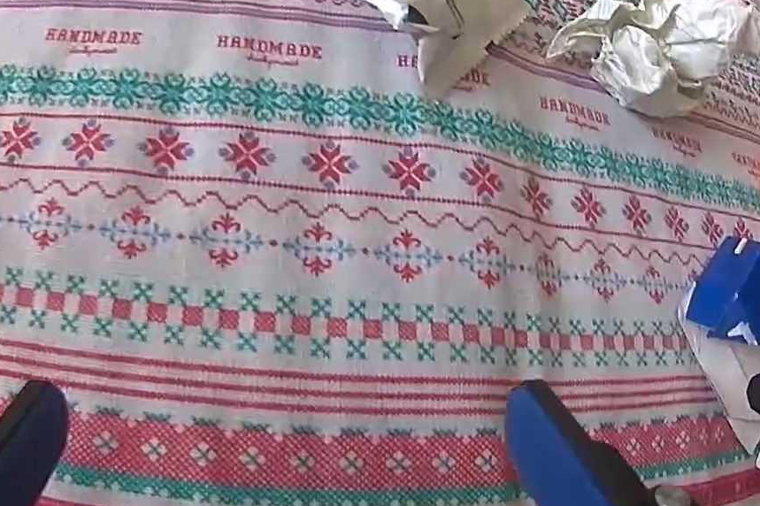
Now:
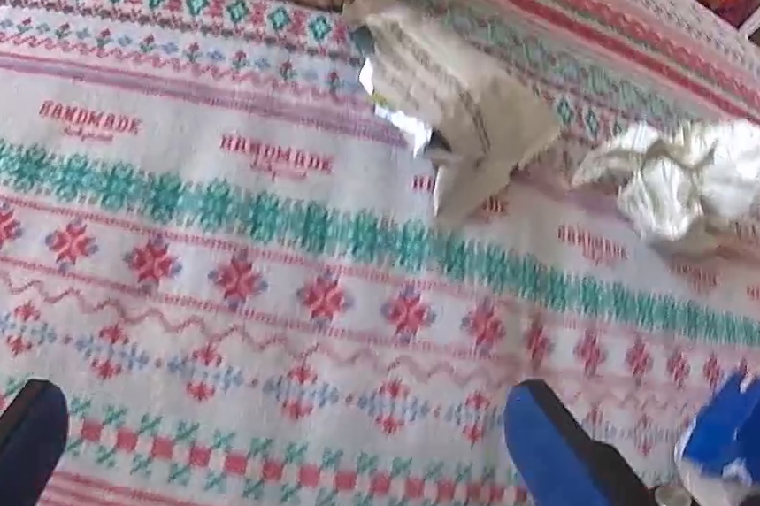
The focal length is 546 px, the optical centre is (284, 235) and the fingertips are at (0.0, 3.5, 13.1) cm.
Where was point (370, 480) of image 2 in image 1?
[396, 327]
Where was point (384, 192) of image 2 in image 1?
[372, 70]
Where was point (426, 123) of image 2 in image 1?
[401, 2]
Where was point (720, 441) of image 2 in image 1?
[722, 302]
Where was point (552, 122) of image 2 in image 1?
[520, 5]
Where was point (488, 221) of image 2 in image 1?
[472, 91]
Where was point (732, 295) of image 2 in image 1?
[718, 161]
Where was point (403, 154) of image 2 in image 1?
[385, 37]
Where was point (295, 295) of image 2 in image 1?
[302, 162]
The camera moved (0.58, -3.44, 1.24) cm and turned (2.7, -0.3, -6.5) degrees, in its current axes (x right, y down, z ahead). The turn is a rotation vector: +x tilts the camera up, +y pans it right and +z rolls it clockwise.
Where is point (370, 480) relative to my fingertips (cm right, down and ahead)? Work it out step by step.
In image 1: (396, 327)
Lens distortion: too large to triangulate
Estimated depth ≈ 15.4 cm
Right of the camera ≈ 2.6 cm
Down from the camera ≈ 7.5 cm
Offset = (right, down, depth) - fingertips = (2.6, 7.5, 15.4) - (0.0, 3.5, 13.1) = (2.6, 4.0, 2.3) cm
Would the fingertips close on that exact spot? no
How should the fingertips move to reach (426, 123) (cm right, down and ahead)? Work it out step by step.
In image 1: (401, 2)
Lens distortion: too large to triangulate
Estimated depth ≈ 17.6 cm
Right of the camera ≈ 4.7 cm
Down from the camera ≈ -3.8 cm
Offset = (right, down, depth) - fingertips = (4.7, -3.8, 17.6) - (0.0, 3.5, 13.1) = (4.7, -7.3, 4.5) cm
Would the fingertips close on that exact spot? no
